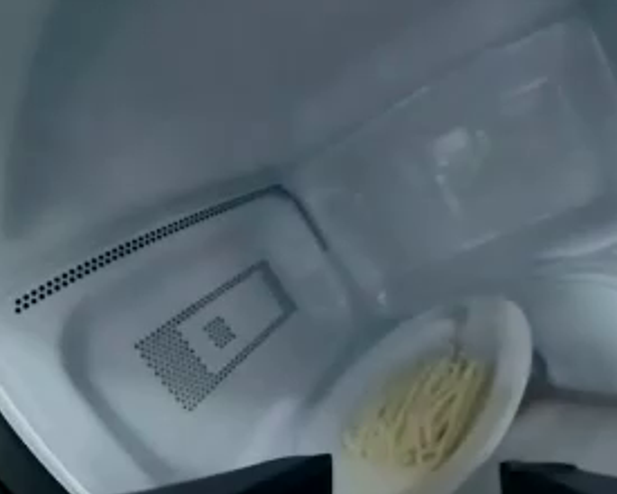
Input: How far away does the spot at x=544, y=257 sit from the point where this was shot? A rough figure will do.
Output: 221 mm
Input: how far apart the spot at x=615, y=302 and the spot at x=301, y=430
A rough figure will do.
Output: 209 mm
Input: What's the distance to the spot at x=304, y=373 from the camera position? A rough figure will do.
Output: 257 mm
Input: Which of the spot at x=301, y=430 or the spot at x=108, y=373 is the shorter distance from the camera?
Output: the spot at x=108, y=373
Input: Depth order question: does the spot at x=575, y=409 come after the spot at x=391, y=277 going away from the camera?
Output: no
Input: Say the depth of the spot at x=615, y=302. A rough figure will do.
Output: 124 mm
